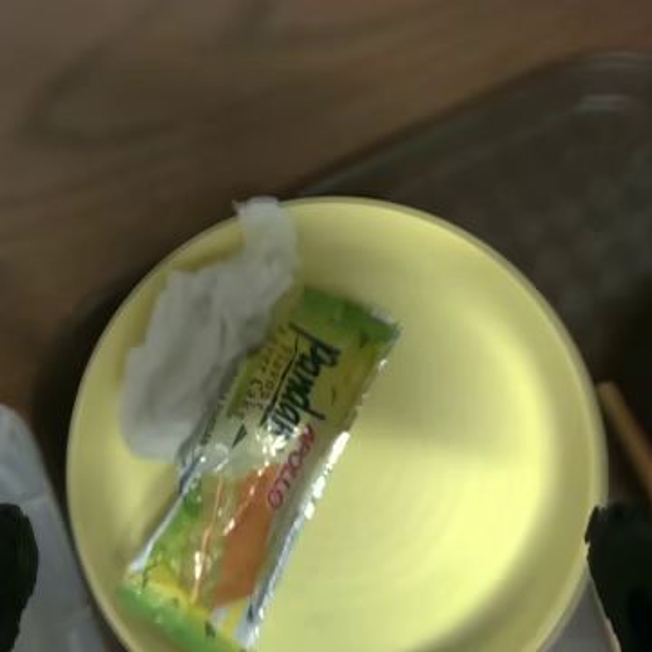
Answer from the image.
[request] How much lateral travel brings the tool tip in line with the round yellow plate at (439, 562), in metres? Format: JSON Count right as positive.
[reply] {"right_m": 0.046}
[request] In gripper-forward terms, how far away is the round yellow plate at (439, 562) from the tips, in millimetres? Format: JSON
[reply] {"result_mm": 78}
